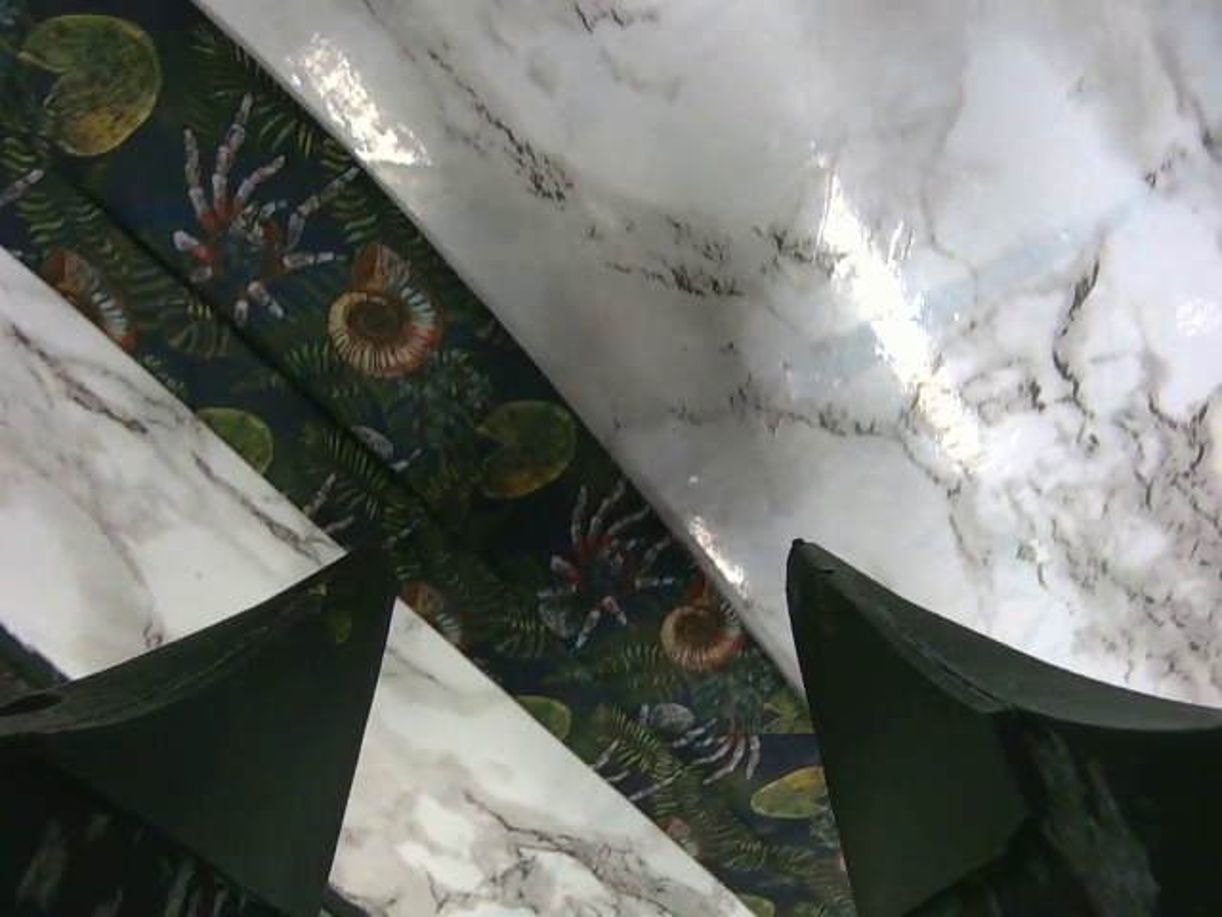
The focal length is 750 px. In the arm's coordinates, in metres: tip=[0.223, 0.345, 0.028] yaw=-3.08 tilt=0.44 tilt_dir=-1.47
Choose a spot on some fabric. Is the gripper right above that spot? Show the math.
Fabric: at (176, 195)
Where the gripper would land: (588, 528)
Error right in the picture ≈ -0.071 m
Error up in the picture ≈ 0.068 m
Picture right, in the arm's axes = (cos(yaw), sin(yaw)) = (cos(-3.08), sin(-3.08)) = (-0.998, -0.062)
Picture up, in the arm's axes = (-sin(yaw), cos(yaw)) = (0.062, -0.998)
Move = error right · picture right + error up · picture up = -0.071 · (-0.998, -0.062) + 0.068 · (0.062, -0.998) = (0.075, -0.063) m
Target = tip + move = (0.223, 0.345) + (0.075, -0.063) = (0.298, 0.282) m
Distance to move = √(0.075² + (-0.063)²) = 0.098 m
Lined up (within 0.02 m)? 0.098 ≥ 0.02, so no
